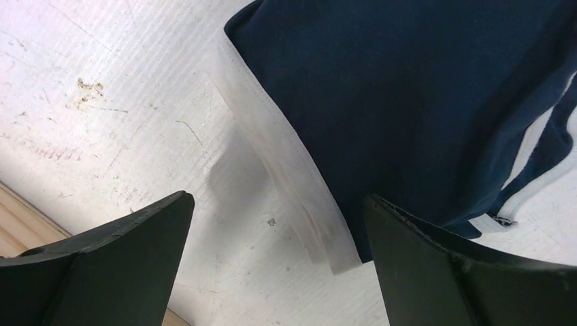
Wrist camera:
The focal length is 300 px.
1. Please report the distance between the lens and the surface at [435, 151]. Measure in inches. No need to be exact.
6 inches.
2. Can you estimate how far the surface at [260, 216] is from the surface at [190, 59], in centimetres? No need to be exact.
9 centimetres.
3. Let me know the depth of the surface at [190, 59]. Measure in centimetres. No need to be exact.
15 centimetres.
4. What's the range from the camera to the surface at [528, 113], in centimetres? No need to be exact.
13 centimetres.
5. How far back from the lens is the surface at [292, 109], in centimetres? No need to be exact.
15 centimetres.
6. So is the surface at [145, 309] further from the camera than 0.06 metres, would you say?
Yes.
